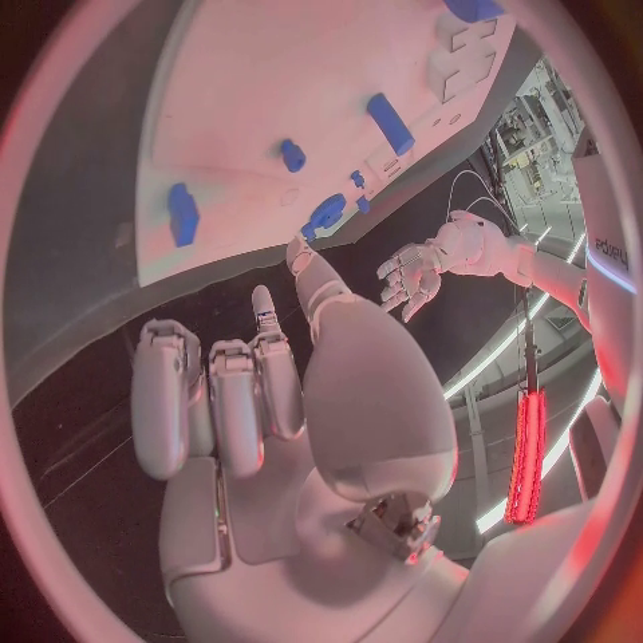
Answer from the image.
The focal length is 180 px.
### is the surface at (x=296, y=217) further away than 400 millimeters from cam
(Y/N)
N

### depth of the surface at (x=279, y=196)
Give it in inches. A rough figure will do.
~6 inches

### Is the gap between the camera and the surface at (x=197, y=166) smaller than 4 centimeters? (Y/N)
N

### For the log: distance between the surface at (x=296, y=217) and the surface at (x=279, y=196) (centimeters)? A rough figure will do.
~7 centimeters

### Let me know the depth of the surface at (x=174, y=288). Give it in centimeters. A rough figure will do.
~17 centimeters

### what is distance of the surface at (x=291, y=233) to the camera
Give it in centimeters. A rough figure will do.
~27 centimeters

